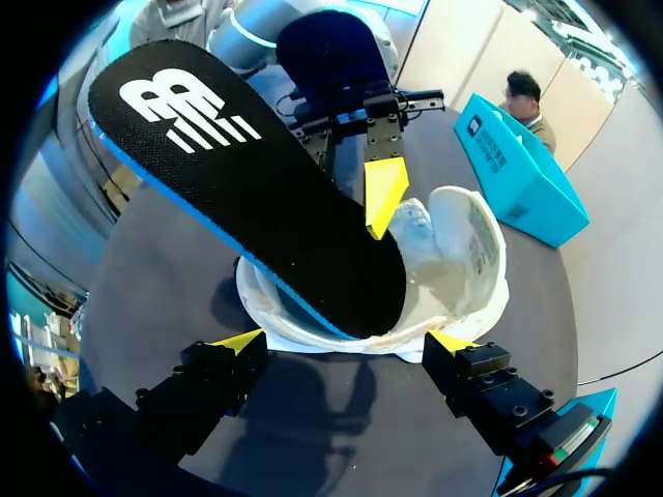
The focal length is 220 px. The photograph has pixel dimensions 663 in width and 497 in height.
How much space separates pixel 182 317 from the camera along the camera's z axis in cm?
17.7

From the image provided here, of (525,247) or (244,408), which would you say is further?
(525,247)

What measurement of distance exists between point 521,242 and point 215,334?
533 millimetres

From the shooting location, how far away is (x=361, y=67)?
0.363 feet

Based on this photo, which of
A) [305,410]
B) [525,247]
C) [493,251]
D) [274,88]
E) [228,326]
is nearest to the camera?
[493,251]

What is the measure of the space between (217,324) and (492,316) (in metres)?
0.288

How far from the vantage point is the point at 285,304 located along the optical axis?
11.6 cm

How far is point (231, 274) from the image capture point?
21.1 cm

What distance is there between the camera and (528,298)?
0.932 feet

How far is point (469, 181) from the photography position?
38.9 cm

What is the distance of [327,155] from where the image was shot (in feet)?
0.434

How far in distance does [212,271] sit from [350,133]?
196 mm

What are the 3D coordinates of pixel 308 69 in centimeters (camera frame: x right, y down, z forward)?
(-2.7, -13.0, 11.0)

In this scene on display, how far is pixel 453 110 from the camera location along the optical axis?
626 millimetres

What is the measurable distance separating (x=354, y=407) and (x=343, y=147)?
0.376 m

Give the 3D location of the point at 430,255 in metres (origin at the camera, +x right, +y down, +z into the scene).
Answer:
(0.066, 0.000, 0.163)

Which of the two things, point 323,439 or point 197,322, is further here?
point 197,322

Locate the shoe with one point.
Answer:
[470, 258]
